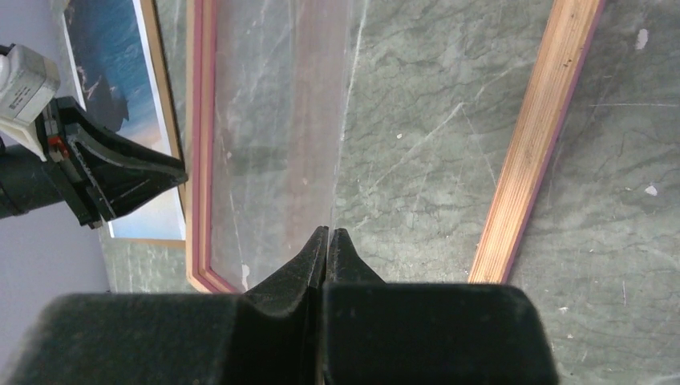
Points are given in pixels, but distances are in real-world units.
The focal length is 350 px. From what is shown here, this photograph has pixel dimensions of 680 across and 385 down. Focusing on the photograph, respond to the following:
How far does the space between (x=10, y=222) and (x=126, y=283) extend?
22.8 cm

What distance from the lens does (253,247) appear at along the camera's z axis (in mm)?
364

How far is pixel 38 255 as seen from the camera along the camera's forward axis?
64.7 centimetres

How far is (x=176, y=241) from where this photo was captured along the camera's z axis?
0.472 m

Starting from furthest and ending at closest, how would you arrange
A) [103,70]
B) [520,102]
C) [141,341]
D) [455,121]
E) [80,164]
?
[103,70] > [80,164] > [455,121] > [520,102] > [141,341]

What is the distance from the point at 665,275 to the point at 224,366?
0.678 feet

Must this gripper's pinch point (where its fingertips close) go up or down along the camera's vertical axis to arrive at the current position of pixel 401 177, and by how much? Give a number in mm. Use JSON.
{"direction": "up", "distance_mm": 28}

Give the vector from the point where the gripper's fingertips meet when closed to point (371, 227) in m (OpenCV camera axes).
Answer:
(0.025, 0.009, 0.113)

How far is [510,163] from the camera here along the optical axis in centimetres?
18.8

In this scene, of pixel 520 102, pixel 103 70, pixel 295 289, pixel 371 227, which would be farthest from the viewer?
pixel 103 70

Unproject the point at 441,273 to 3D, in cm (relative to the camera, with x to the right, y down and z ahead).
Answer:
(6.4, 5.5, 23.2)

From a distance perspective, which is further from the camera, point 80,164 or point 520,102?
point 80,164

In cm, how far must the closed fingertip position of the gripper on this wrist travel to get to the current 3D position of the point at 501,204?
10.2

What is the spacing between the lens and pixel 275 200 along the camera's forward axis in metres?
0.328

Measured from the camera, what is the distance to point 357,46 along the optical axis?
0.244m

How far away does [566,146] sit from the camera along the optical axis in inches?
6.94

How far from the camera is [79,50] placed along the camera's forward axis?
1.882 feet

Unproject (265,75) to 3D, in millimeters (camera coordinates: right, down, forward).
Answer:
(-72, -102, 308)

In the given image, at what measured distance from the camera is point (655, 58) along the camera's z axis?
5.92 inches

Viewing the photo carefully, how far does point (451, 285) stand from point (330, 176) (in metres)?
0.247

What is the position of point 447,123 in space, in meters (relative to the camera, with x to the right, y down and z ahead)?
(0.062, -0.041, 0.213)

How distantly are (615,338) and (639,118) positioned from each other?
110 mm

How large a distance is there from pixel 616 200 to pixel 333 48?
19.9 centimetres

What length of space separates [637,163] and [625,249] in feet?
0.138

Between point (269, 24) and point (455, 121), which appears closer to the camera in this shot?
point (455, 121)

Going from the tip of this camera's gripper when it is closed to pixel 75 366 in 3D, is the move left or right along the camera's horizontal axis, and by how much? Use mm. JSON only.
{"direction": "left", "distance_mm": 17}

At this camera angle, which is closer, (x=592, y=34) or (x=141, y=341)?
(x=141, y=341)
